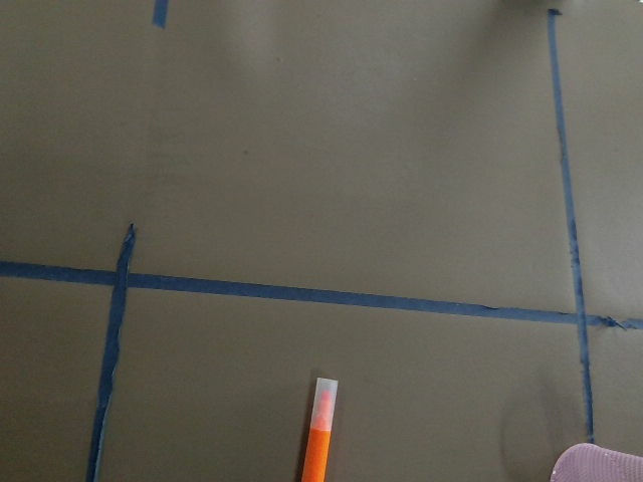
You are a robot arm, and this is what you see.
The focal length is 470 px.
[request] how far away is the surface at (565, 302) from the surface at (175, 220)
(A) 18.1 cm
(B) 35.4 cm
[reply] (B) 35.4 cm
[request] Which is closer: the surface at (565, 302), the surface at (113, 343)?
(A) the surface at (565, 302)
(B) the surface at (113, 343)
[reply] (B) the surface at (113, 343)
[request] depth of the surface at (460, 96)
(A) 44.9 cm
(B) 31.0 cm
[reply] (A) 44.9 cm
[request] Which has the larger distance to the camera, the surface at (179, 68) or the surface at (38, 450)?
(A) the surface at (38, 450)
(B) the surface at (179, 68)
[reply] (B) the surface at (179, 68)
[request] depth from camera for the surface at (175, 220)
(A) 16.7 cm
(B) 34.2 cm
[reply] (B) 34.2 cm
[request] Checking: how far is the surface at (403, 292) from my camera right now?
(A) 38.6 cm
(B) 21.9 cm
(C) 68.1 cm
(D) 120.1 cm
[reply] (A) 38.6 cm
